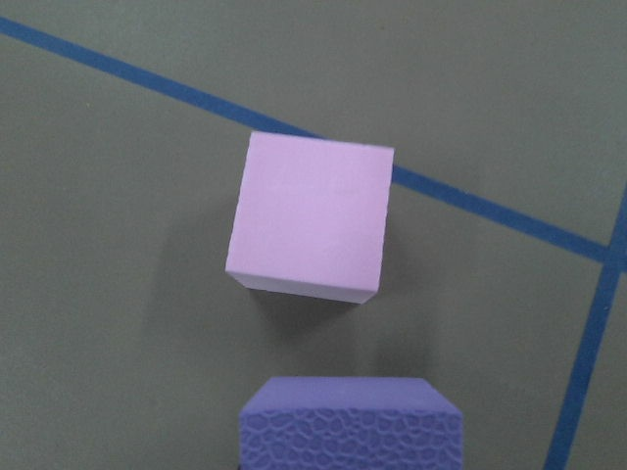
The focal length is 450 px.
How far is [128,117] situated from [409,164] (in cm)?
16.4

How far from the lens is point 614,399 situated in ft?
0.751

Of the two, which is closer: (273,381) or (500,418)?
(273,381)

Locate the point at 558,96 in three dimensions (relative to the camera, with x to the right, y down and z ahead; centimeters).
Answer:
(14.1, -8.1, 26.1)

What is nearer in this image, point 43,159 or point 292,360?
point 292,360

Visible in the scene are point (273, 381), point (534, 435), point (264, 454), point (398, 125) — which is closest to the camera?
point (264, 454)

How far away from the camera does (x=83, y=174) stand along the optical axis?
258 mm

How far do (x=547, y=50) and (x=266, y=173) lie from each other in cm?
19.3

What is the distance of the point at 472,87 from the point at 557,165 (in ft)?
0.214

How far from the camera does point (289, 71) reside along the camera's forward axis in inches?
10.56

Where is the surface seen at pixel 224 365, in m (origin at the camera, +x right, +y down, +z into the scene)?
(-0.046, 0.067, 0.235)

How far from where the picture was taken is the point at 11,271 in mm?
248

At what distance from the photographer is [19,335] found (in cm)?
24.1

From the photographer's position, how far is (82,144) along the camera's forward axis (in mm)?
262

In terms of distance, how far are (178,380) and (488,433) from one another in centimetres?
15.9

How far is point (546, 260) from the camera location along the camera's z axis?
0.797 ft

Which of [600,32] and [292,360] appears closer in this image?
[292,360]

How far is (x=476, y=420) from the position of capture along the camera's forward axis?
0.748 ft

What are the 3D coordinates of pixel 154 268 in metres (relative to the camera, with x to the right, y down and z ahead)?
(-0.086, 0.017, 0.247)

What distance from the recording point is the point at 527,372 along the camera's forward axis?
23.2cm

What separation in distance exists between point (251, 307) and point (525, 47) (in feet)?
0.719

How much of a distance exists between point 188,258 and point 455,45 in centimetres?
19.8

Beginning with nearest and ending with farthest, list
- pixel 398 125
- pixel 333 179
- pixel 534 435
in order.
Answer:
pixel 333 179 < pixel 534 435 < pixel 398 125
